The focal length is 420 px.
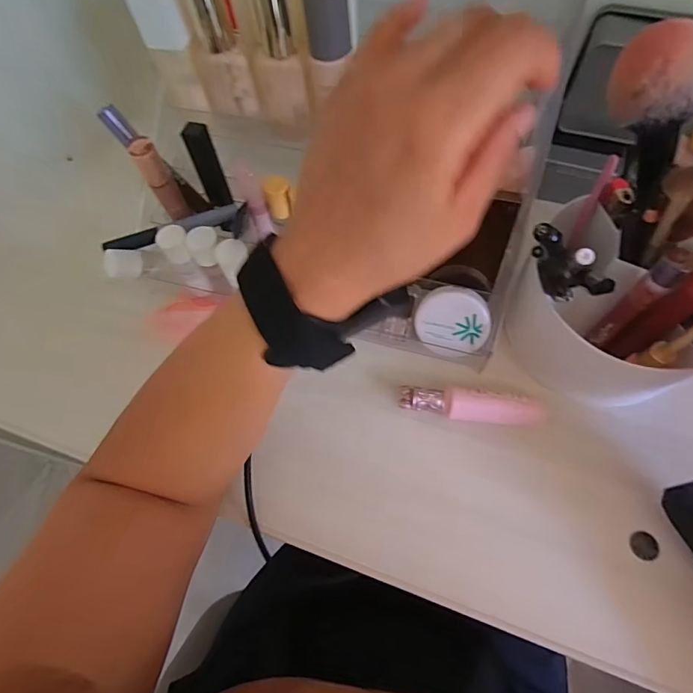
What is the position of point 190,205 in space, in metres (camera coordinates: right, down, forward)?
(-0.138, -0.125, 0.377)

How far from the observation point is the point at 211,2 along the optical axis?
0.29 meters

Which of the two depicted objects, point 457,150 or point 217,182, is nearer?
point 457,150

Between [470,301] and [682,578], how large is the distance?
0.758 feet

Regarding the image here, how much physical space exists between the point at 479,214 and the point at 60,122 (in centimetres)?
49.5

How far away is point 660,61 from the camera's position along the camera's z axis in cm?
19.5

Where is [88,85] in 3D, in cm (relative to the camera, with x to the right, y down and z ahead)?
(-28.9, -29.2, 48.1)

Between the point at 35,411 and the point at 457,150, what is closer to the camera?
the point at 457,150

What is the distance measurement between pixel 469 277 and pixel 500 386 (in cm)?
9.3

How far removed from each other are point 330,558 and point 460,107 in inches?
11.94

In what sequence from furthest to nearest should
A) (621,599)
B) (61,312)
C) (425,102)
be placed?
1. (61,312)
2. (621,599)
3. (425,102)

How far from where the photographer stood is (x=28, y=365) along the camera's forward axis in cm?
54.1

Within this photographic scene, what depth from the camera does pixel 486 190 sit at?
0.18 meters

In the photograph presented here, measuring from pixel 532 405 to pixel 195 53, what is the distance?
0.37m

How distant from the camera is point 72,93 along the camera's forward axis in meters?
0.47

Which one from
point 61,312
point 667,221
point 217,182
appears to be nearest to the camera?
point 667,221

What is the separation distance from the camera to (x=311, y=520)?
32.3 cm

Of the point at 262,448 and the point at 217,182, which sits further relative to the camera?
the point at 217,182

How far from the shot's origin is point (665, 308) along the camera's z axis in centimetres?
25.5

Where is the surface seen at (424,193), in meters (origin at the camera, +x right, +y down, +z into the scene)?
(0.028, -0.056, 0.154)

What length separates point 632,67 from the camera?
0.667 feet

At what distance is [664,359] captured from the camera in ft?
0.87

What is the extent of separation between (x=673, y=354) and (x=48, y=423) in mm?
736
